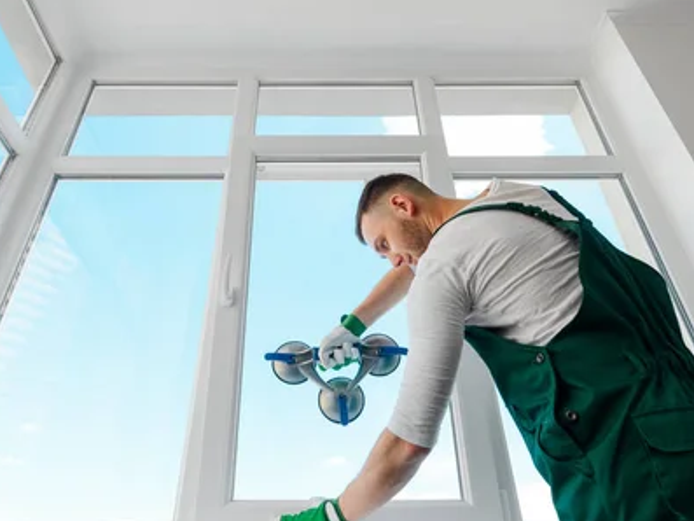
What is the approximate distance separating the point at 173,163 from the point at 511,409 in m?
1.44

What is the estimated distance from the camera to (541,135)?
2095 millimetres

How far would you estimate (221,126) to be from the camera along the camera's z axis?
1996 mm

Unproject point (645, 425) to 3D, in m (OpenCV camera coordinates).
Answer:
(0.45, 0.25, 0.77)

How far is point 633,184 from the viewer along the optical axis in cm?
188

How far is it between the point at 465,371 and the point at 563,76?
157 cm

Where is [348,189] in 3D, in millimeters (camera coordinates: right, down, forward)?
(1, -266, 1850)

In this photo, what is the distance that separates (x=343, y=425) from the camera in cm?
130

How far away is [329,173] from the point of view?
188 centimetres

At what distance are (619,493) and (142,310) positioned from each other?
1.31 m

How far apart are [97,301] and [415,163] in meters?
1.23

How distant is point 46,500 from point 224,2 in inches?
75.2

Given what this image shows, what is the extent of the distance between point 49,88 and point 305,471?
6.07 ft

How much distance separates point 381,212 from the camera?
4.08 ft

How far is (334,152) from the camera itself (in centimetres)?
186

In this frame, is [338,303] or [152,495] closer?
[152,495]

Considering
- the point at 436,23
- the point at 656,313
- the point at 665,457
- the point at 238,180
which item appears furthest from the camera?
the point at 436,23

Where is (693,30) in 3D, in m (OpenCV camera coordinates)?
(1.43, -0.95, 2.18)

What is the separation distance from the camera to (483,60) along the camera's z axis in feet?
7.52

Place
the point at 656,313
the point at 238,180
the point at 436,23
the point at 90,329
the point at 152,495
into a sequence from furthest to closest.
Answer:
1. the point at 436,23
2. the point at 238,180
3. the point at 90,329
4. the point at 152,495
5. the point at 656,313

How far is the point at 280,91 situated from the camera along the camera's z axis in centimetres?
217

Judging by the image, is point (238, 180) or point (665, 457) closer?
point (665, 457)

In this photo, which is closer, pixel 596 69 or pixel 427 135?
pixel 427 135
